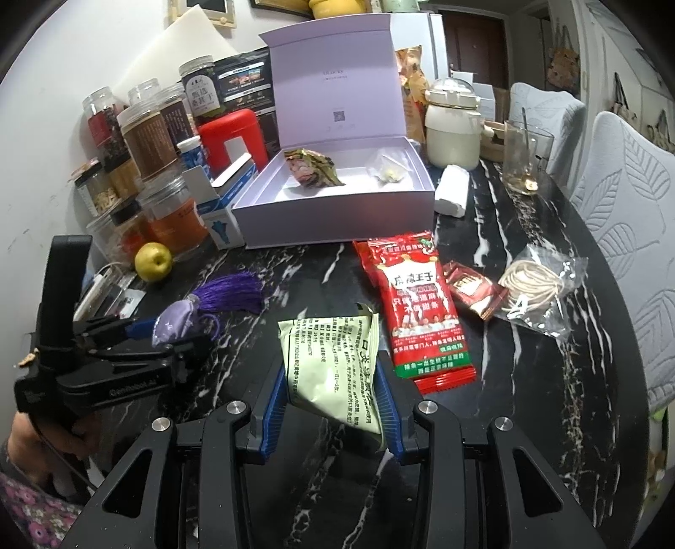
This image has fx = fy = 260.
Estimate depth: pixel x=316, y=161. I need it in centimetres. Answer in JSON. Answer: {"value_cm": 34.9}
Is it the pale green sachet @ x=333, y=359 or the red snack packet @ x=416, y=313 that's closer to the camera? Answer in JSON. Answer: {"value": "pale green sachet"}
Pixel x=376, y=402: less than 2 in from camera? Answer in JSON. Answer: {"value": false}
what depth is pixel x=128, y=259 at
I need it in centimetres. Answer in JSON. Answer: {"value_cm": 31.3}
